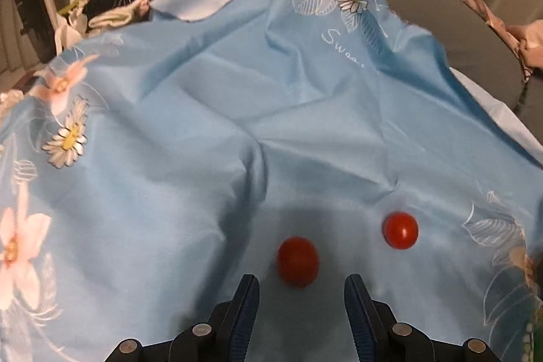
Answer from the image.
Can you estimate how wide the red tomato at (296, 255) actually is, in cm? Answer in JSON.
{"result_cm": 2.4}
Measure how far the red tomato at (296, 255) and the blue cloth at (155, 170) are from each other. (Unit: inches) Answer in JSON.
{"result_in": 4.0}
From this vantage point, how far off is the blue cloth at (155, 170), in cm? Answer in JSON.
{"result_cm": 13.8}
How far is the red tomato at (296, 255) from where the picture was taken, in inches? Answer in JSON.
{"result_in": 5.8}
